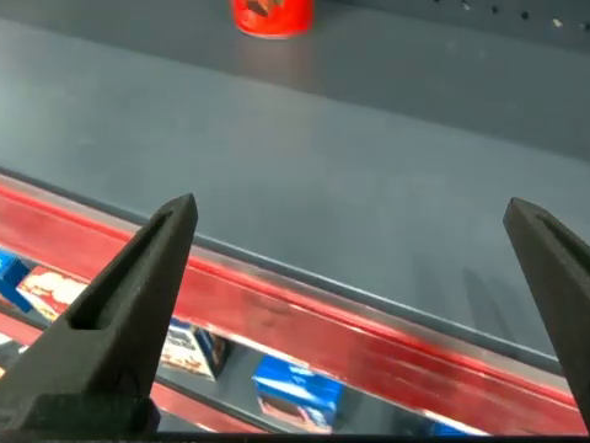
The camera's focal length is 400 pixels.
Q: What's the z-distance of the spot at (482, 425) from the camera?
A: That's 159 mm.
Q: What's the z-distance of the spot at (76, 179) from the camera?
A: That's 211 mm.
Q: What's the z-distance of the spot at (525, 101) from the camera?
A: That's 240 mm.
